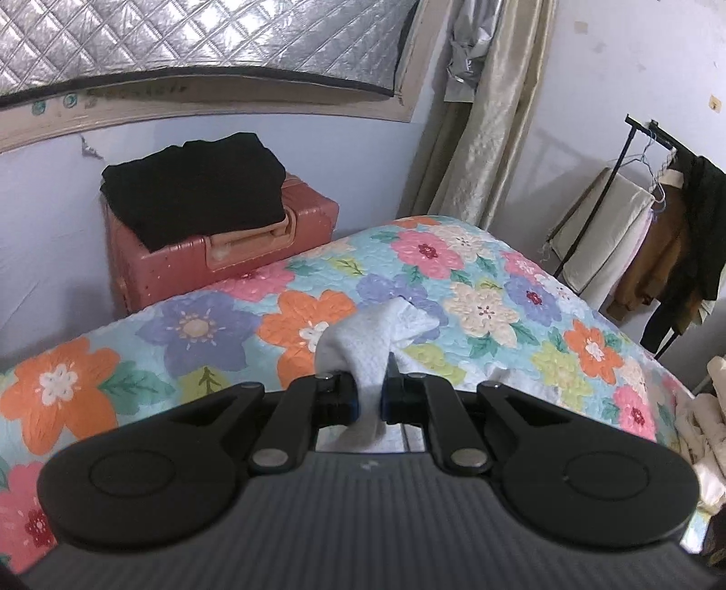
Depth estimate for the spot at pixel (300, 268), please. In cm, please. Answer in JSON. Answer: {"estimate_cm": 54.4}
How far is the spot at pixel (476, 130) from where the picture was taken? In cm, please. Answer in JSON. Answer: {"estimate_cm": 107.4}
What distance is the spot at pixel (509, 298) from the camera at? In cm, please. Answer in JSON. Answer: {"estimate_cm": 66.1}
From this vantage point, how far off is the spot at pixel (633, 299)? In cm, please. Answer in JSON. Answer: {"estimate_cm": 85.2}
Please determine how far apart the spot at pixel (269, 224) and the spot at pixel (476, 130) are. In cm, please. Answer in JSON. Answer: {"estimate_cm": 89.2}
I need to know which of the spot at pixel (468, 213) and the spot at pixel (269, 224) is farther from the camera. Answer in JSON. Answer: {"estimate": "spot at pixel (468, 213)"}
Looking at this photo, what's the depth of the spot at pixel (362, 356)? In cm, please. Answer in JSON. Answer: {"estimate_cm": 11.9}
